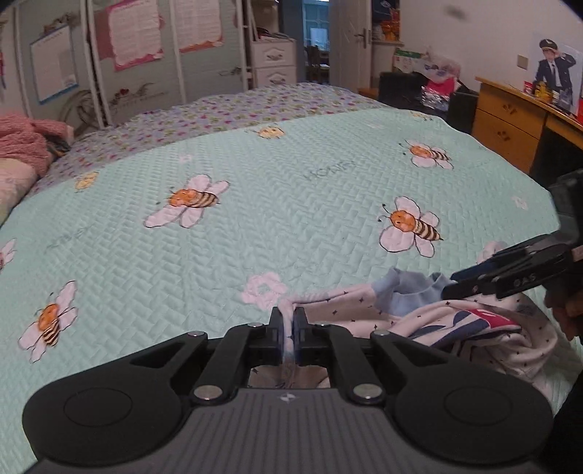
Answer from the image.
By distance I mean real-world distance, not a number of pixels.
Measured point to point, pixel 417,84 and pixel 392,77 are 19.6 cm apart.
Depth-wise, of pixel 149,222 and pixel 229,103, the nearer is pixel 149,222.
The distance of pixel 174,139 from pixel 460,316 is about 91.9 cm.
